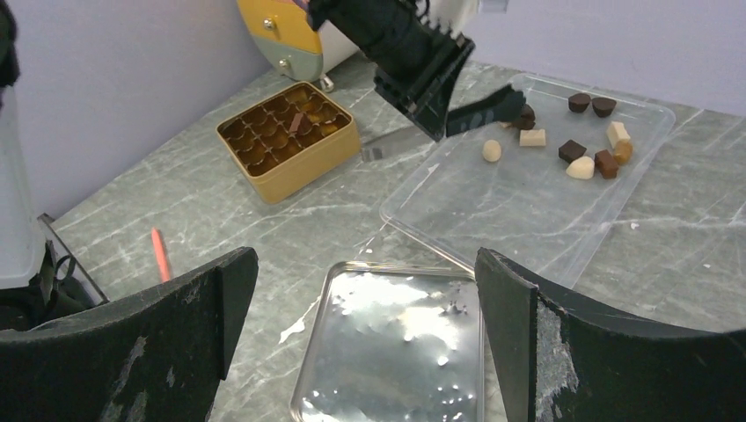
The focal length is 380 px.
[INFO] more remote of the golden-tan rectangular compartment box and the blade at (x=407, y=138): The golden-tan rectangular compartment box
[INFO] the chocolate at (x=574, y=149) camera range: 51 centimetres
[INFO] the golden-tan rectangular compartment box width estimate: 18 centimetres
